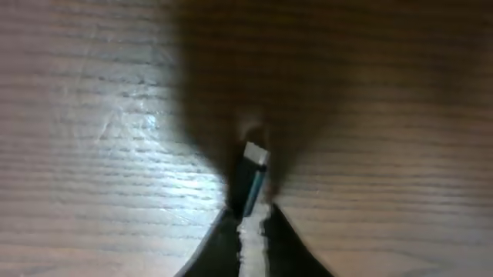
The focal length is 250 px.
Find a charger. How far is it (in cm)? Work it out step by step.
Pixel: (253, 181)
Edge pixels: (236, 177), (261, 186)
Apparent size = sqrt((261 - 236)**2 + (186 - 177)**2) = 27 px
Actual size ~ 1.0 cm
Depth = focal length * actual size / apparent size = 250 * 1.0 / 27 = 9.3 cm
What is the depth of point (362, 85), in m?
0.084
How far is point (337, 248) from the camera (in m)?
0.124
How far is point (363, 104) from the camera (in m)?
0.087
